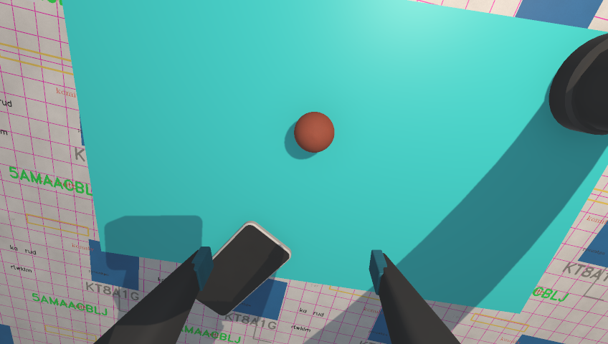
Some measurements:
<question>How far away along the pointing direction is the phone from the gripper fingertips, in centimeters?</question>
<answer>13.9 cm</answer>
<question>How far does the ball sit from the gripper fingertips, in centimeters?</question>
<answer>12.5 cm</answer>
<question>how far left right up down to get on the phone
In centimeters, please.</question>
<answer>7.5 cm to the left; 14.4 cm down</answer>
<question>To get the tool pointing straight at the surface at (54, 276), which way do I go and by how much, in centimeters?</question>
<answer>34.7 cm to the left; 17.9 cm down</answer>
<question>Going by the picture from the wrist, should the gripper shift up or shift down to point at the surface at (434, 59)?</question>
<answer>up</answer>
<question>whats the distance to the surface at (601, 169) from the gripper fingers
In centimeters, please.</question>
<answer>35.3 cm</answer>
